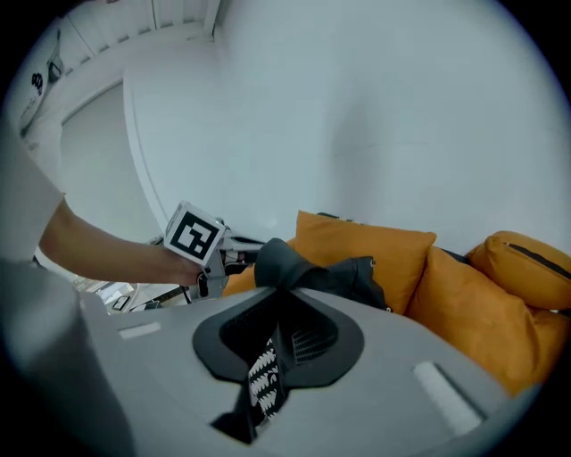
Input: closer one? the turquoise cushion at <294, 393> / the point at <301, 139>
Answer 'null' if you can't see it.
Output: null
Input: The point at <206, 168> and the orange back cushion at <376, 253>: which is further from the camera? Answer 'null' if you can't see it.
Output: Probably the point at <206, 168>.
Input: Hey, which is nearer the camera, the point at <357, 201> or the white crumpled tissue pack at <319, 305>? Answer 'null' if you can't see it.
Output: null
